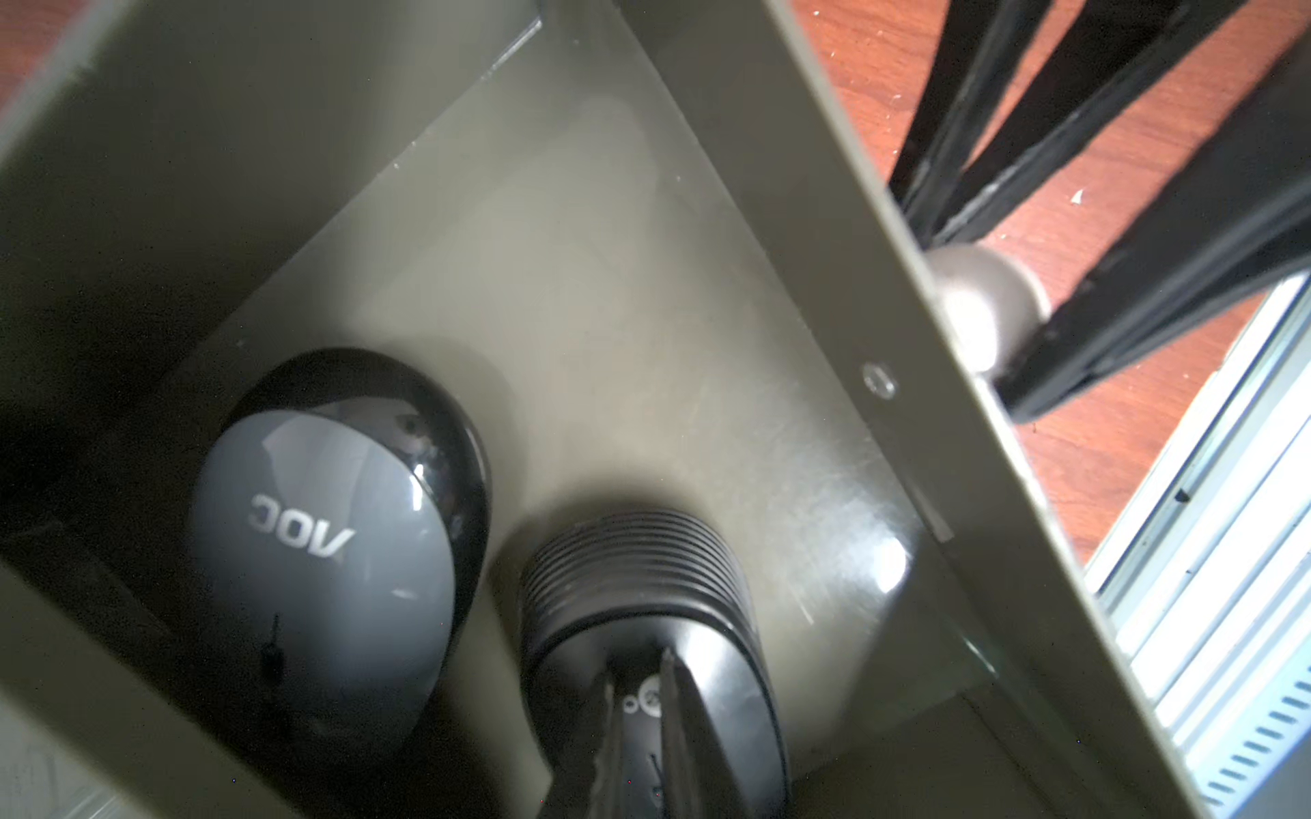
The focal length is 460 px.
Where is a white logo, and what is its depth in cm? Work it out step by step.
Position in the image: (293, 527)
Edges: (254, 511), (342, 546)
Span in the image = sqrt((342 - 254)^2 + (546 - 511)^2) = 95 px
Actual span ≈ 1.9 cm
Distance from the camera = focal length * actual span / span in the image = 460 * 1.9 / 95 = 9.2 cm
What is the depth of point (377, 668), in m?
0.099
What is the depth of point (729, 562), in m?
0.116
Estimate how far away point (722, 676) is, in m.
0.094
